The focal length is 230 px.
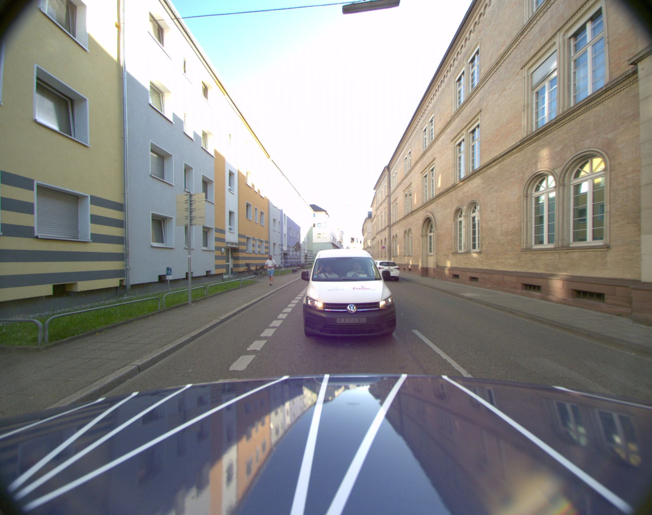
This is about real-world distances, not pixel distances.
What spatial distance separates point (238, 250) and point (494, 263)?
51.2ft

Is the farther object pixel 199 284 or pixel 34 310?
pixel 199 284

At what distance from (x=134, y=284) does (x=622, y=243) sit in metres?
14.5

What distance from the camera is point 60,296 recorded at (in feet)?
20.7

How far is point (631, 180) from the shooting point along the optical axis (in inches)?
217

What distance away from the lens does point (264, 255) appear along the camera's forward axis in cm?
2253

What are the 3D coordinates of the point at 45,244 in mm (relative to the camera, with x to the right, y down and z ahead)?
(-6884, -392, 5598)

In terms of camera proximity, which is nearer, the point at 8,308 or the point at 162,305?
the point at 8,308

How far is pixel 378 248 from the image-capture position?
39442mm

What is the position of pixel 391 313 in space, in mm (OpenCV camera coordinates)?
(1116, 926, 3994)

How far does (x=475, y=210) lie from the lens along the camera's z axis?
12376 millimetres

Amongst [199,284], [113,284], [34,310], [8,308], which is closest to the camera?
[8,308]

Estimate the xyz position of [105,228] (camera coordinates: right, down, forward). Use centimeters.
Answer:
(-696, -98, 719)

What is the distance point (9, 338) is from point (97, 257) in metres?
3.36

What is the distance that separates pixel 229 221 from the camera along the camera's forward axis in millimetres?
16147

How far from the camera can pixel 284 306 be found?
8152mm

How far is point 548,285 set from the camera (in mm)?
7626

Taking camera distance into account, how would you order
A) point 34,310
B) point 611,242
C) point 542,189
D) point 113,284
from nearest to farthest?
1. point 34,310
2. point 611,242
3. point 113,284
4. point 542,189

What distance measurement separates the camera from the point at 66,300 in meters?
6.30

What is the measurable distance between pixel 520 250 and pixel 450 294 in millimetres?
3130

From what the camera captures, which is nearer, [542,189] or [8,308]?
[8,308]

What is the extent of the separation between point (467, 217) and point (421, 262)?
7.38 metres

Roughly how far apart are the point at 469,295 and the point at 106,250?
45.0 ft
